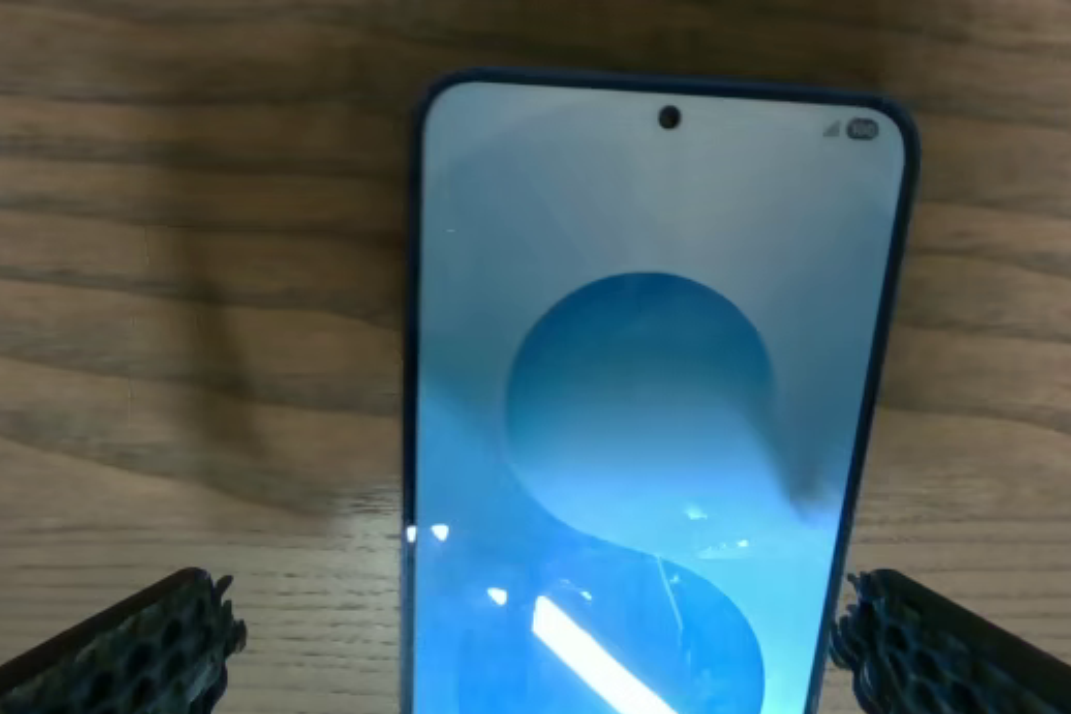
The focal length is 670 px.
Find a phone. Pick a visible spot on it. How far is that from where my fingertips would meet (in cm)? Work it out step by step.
Where the fingertips would meet: at (523, 611), depth ≈ 9.5 cm
Phone: at (660, 218), depth ≈ 9.8 cm
Ahead = object depth − fingertip depth = 9.8 − 9.5 = 0.3 cm
Right of the fingertips ≈ 2.0 cm
Down from the fingertips ≈ -5.6 cm
Distance = √(ahead² + right² + down²) = √(0.3² + 2.0² + (-5.6)²) = 6.0 cm
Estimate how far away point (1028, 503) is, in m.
0.120
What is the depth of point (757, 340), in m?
0.103
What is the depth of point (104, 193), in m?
0.104
